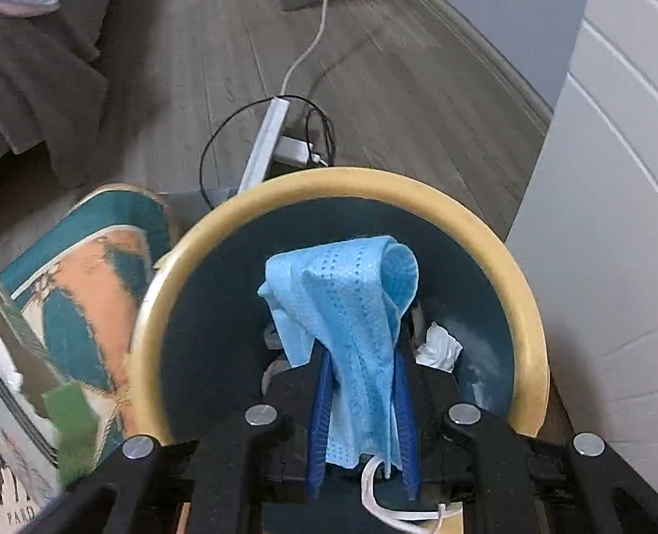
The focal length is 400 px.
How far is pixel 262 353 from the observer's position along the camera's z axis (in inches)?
15.75

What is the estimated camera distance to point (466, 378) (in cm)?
34.8

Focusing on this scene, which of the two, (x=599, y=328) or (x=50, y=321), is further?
(x=50, y=321)

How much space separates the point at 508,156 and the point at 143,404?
575 millimetres

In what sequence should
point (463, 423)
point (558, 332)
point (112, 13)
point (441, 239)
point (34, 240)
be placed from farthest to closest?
point (112, 13) > point (34, 240) > point (558, 332) > point (441, 239) > point (463, 423)

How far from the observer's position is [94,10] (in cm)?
85.0

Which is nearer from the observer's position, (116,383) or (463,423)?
(463,423)

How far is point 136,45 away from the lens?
0.939 metres

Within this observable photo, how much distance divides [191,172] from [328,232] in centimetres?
46.3

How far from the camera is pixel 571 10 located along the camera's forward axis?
1.108 feet

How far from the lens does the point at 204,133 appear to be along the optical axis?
0.705 meters

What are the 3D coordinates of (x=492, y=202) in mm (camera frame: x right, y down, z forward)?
(232, -91, 533)

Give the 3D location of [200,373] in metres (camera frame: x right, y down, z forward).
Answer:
(-0.101, 0.084, 0.297)

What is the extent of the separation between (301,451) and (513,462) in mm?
41

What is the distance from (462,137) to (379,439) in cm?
56.8

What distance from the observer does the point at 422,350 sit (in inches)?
15.16

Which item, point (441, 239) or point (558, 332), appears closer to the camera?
point (441, 239)

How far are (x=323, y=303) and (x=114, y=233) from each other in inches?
12.30

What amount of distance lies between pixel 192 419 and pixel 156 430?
0.144ft

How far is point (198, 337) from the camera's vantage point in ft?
0.962

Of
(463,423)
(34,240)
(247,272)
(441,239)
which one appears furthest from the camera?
(34,240)

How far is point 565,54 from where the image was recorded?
0.395 meters

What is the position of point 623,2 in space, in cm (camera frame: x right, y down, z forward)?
(14.6, -13.2, 12.7)
